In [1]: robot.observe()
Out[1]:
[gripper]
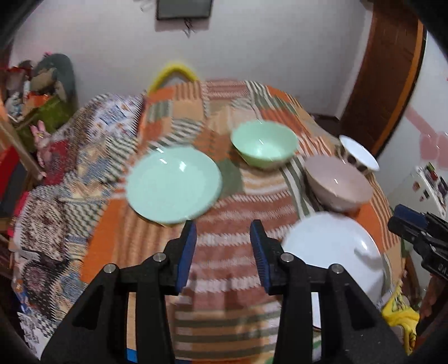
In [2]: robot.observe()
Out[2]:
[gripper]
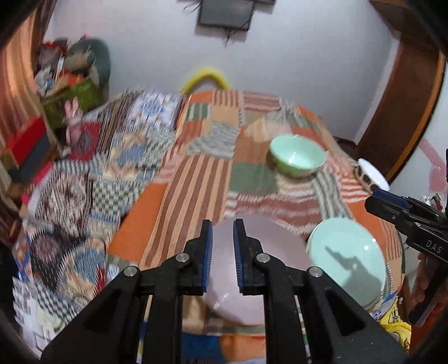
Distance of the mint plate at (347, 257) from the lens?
23.8 cm.
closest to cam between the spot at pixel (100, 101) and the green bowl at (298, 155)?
The green bowl at (298, 155).
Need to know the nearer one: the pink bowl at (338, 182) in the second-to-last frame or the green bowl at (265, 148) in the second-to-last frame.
The pink bowl.
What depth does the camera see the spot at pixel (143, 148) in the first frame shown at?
39.7 cm.
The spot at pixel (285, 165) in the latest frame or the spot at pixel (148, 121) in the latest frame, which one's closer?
The spot at pixel (285, 165) in the latest frame.
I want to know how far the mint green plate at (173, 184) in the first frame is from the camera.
32.2 cm.
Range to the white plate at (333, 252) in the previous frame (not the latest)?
22.0 cm.
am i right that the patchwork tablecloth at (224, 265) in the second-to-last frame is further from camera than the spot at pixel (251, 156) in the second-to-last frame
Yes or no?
No.
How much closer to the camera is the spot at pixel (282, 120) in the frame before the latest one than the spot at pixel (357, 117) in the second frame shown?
114.0 cm.
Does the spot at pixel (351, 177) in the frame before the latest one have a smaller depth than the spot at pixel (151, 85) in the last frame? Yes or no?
Yes.
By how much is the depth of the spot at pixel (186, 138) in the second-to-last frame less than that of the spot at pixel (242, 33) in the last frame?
56.5 cm.
